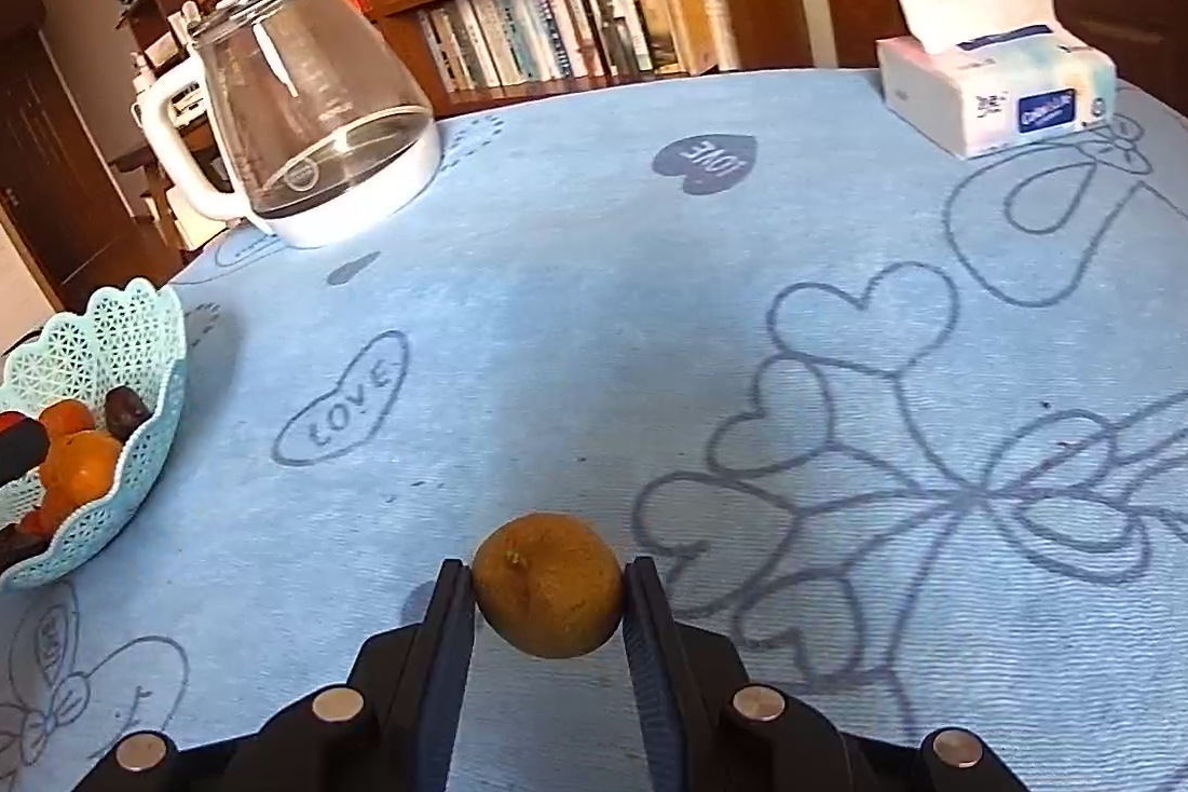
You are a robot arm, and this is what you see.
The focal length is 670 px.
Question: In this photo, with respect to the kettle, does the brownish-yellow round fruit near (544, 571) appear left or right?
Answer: Right.

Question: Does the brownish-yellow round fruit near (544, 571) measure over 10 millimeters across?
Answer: Yes.

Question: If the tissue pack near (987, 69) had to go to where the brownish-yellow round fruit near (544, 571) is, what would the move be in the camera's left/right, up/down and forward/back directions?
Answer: Left by 227 millimeters; down by 203 millimeters; back by 141 millimeters.

